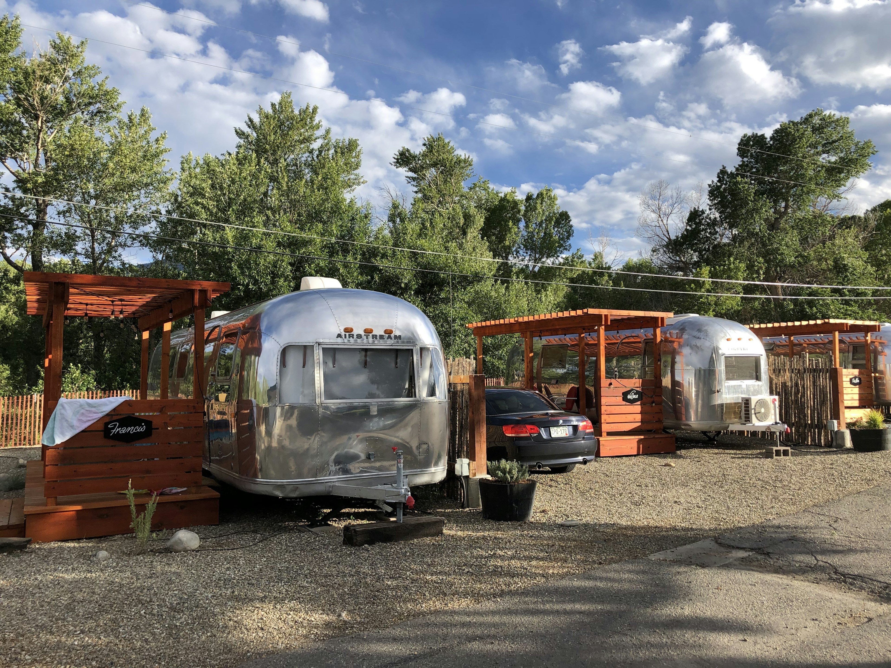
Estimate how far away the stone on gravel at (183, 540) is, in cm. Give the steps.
Edges: (166, 544), (200, 539)
Real span: about 32.6 cm
Span in the image = sqrt((200 - 166)^2 + (544 - 539)^2) = 34 px
Focal length: about 680 px
Depth = focal length * real span / span in the image = 680 * 32.6 / 34 = 652.0 cm
